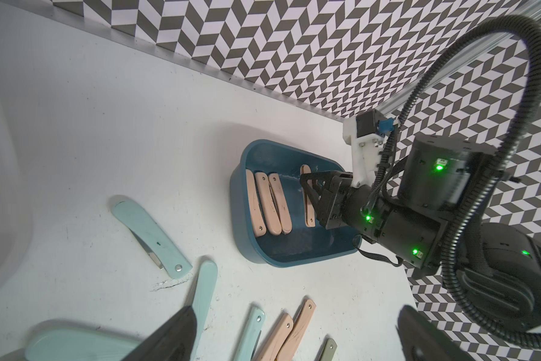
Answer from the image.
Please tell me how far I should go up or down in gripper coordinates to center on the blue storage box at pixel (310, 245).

166 millimeters down

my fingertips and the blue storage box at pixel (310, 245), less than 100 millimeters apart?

no

